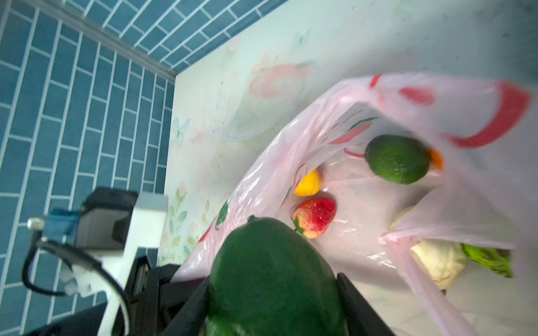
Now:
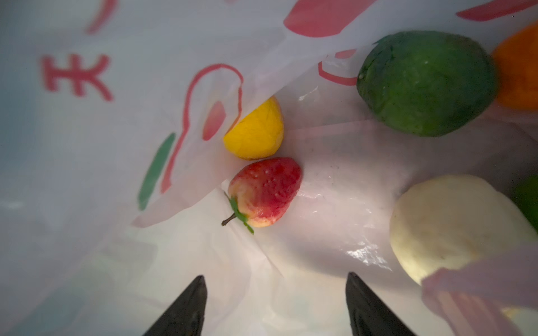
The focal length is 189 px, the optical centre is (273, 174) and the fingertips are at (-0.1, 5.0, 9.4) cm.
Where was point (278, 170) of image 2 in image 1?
[321, 204]
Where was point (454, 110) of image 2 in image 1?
[407, 170]
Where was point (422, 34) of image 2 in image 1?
[391, 136]
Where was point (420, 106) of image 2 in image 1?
[393, 169]
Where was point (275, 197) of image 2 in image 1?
[319, 219]
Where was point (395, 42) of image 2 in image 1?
[379, 139]
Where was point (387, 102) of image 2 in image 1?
[376, 167]
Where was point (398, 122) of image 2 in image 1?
[385, 177]
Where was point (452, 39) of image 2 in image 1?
[405, 139]
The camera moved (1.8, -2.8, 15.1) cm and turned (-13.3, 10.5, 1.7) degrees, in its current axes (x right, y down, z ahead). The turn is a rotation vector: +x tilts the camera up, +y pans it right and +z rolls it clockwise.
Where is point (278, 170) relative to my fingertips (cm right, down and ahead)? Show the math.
Same point in image 1: (321, 204)
Lens distortion: small, but non-square pixels can throw off triangulation
Depth: about 17.7 cm
Right of the camera = (x - centre x) * depth / focal length = (278 - 273) * 17.7 / 189 = 0.5 cm
Down from the camera = (y - centre y) * depth / focal length = (170 - 174) * 17.7 / 189 = -0.4 cm
Offset = (right, down, depth) - fingertips = (0.5, -0.4, 17.7) - (-0.1, 5.0, 9.4) = (0.6, -5.4, 8.3) cm
If I closed now, would that point be between the fingertips? no
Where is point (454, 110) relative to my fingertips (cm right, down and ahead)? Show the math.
Same point in image 1: (407, 170)
Lens distortion: small
Without the rotation = (407, 170) rotated by (13.3, -10.5, -1.7) degrees = (363, 124)
Parallax in x = 363 - 454 = -91 px
Pixels from centre = 363 - 273 = 90 px
Depth = (focal length * move right - pixels from centre * move ahead) / parallax = (189 * 1.8 - 90 * 15.1) / (-91) = (340.2 - 1359) / (-91) = -1018.8 / (-91) = 11.2 cm
Right of the camera: about 10.7 cm
Down from the camera: about -3.6 cm
Offset = (right, down, depth) - fingertips = (10.7, -3.6, 11.2) - (-0.1, 5.0, 9.4) = (10.8, -8.6, 1.8) cm
If I closed now, would that point be between the fingertips? no
